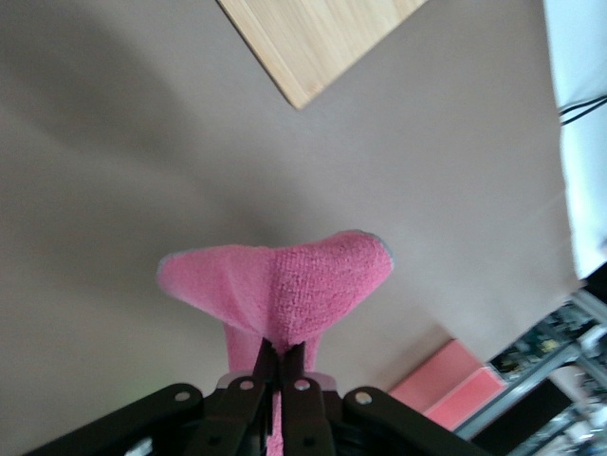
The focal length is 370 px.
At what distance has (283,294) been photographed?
143 mm

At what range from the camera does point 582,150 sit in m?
0.728

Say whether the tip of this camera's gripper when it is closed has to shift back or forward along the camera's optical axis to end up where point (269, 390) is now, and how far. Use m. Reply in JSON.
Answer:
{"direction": "back", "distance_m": 0.038}

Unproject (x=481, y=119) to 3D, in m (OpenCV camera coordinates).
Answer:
(0.271, -0.175, 0.567)

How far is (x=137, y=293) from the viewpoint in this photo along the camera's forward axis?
1.599ft

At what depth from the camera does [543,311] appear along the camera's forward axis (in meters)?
1.131

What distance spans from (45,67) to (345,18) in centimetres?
29.1

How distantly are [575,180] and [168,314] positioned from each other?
848 millimetres

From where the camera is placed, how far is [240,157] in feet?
1.445

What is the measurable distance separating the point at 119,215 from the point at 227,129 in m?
0.157

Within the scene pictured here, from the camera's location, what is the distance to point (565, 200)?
81.1cm

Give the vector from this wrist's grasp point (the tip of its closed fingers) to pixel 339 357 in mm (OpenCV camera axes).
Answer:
(79, 204, 615)

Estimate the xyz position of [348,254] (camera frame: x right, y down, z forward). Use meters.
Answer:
(0.017, 0.009, 0.152)

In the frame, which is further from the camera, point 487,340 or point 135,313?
point 487,340

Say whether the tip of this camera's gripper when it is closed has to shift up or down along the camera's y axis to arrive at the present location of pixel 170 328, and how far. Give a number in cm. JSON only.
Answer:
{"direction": "down", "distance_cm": 8.0}

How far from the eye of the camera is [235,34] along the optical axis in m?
0.366

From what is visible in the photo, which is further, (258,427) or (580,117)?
(580,117)

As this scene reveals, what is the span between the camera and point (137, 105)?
0.365 meters

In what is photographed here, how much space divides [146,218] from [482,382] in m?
0.928

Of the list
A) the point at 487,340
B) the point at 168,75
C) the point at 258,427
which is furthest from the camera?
the point at 487,340

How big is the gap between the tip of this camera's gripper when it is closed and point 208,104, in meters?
0.317

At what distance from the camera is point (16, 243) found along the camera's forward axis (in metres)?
0.391

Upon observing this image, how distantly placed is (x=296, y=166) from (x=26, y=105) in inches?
11.18

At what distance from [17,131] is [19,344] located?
27.8 cm

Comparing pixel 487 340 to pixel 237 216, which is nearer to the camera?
pixel 237 216

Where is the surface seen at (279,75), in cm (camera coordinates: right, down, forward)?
(-2.9, -16.9, 39.7)

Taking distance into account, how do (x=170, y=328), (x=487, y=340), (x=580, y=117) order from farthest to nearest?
(x=487, y=340) > (x=580, y=117) > (x=170, y=328)
